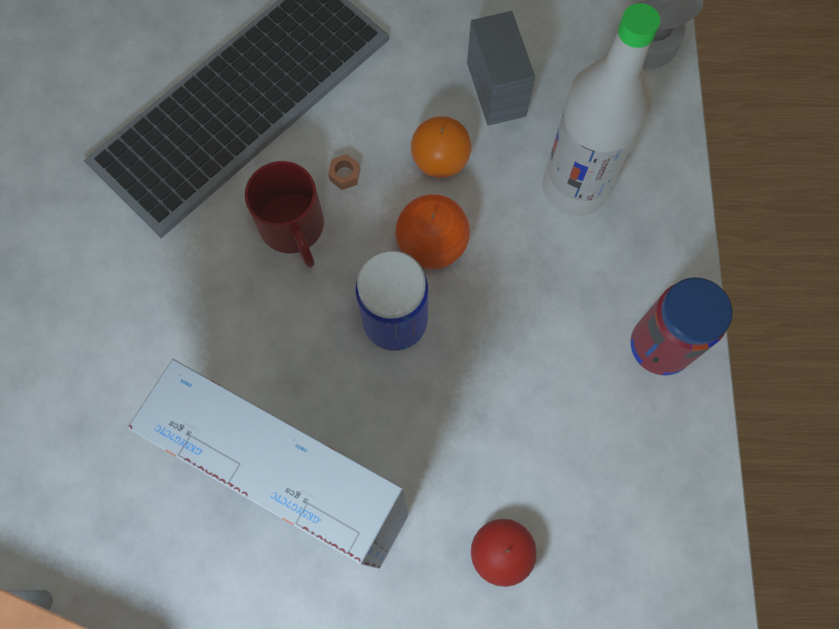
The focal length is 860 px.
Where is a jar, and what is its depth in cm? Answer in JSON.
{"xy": [392, 300], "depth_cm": 79.6}
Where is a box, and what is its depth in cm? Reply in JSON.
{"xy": [273, 464], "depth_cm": 60.2}
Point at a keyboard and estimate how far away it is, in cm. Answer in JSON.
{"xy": [233, 106], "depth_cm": 98.1}
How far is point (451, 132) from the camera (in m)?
0.92
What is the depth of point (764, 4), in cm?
205.9
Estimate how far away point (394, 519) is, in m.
0.69
